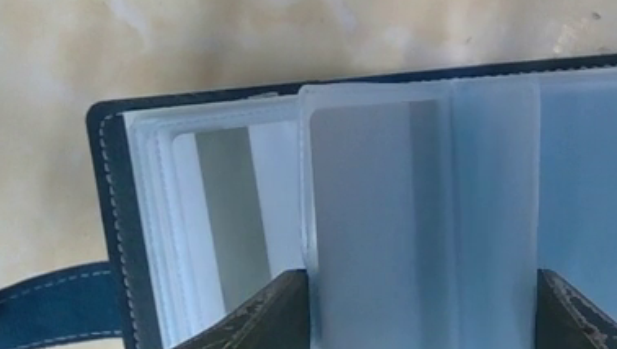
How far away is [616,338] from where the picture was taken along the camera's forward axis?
96mm

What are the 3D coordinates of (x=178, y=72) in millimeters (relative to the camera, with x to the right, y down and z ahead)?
(-37, -30, 217)

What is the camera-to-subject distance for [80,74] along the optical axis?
232 mm

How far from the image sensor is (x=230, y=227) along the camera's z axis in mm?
191

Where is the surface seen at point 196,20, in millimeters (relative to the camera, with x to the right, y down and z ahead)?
(-31, -44, 211)

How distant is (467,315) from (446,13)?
7.7cm

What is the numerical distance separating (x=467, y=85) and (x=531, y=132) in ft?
0.079

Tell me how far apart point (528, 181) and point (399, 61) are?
0.055 metres

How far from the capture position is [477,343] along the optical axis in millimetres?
171

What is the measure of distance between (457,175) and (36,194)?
5.77 inches

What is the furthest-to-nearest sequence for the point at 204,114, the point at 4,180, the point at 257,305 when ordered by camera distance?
the point at 4,180, the point at 204,114, the point at 257,305

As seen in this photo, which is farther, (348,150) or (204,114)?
(204,114)

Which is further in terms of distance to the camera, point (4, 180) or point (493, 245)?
point (4, 180)

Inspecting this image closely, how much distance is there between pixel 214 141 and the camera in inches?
7.40

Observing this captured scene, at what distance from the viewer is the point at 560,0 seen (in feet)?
0.547

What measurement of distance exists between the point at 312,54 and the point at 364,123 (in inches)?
1.77

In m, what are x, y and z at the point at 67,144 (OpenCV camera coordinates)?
(-0.074, -0.009, 0.239)

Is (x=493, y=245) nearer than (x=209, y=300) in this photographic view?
Yes

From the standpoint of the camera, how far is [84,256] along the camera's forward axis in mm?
246

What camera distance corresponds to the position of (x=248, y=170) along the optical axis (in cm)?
18.8

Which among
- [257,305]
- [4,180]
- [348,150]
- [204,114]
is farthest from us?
[4,180]

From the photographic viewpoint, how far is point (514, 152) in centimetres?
15.1

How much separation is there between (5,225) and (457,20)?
169 millimetres
